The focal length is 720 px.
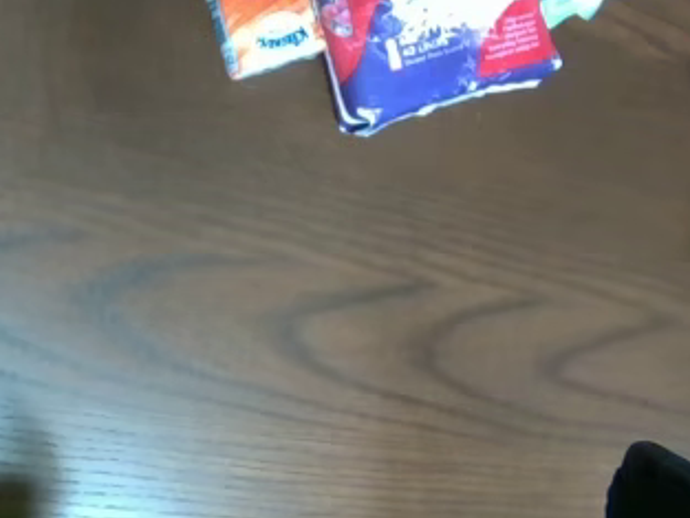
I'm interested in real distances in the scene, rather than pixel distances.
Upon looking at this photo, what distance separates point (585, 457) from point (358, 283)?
20.7cm

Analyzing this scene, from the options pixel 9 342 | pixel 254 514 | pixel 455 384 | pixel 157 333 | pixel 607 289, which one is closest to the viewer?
pixel 9 342

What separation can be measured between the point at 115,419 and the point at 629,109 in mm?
396

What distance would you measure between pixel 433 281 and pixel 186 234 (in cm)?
16.0

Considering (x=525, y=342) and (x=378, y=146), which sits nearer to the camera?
(x=378, y=146)

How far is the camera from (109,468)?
0.396 meters

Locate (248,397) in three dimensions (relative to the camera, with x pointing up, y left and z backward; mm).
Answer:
(-82, 58, -423)

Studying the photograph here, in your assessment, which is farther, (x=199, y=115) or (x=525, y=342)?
(x=525, y=342)

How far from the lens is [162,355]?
40.3 cm

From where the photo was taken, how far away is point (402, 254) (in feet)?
1.494

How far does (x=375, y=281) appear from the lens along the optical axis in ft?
1.474

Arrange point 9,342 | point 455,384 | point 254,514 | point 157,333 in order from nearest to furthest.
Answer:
1. point 9,342
2. point 157,333
3. point 254,514
4. point 455,384

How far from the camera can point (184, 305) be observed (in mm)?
406

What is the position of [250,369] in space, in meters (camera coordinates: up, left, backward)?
(-0.065, 0.057, -0.423)

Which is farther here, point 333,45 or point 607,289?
point 607,289

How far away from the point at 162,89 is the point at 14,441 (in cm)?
21.1

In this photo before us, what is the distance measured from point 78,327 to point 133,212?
71 mm

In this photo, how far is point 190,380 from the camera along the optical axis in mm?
410

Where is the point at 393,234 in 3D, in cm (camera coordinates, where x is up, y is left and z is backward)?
(1.5, -2.9, -45.2)

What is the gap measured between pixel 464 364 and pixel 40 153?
11.42 inches

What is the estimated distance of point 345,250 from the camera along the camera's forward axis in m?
0.441

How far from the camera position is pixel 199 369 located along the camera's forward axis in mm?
412

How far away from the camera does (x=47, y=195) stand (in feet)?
1.231
